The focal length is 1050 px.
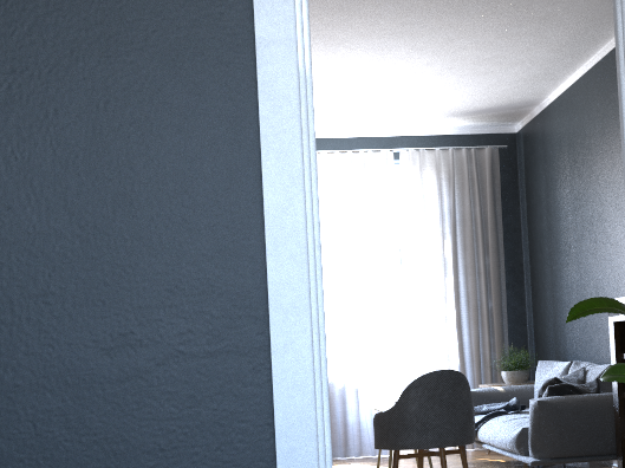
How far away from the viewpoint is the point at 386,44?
7.17 m

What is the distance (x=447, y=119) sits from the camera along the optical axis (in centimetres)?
953

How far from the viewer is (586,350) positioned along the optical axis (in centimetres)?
800

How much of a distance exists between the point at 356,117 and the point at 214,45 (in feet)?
24.0

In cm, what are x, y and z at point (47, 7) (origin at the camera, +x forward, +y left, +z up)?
(201, 48, 41)

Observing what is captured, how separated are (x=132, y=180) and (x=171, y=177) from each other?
7cm

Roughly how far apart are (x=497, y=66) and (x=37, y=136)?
20.4ft

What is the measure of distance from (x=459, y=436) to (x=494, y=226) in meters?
3.89

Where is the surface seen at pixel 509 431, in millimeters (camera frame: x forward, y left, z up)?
(6788, -1304, -1307)

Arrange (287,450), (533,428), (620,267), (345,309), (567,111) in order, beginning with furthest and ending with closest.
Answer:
(345,309)
(567,111)
(620,267)
(533,428)
(287,450)

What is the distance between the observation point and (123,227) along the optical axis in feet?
6.47

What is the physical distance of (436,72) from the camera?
26.0 ft

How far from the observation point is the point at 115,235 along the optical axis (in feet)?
6.46

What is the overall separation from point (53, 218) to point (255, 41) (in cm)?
49

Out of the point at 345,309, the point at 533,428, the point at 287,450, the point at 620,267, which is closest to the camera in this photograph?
the point at 287,450

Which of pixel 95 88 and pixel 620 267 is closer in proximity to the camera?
pixel 95 88

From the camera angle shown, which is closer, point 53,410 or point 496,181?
point 53,410

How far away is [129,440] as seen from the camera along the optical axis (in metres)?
1.93

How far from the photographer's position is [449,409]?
6.00 m

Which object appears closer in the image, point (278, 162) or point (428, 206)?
point (278, 162)

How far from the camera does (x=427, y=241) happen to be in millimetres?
9575

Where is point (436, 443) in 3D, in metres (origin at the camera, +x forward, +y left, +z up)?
(5.97, -0.72, -1.21)

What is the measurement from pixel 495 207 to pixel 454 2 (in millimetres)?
3574
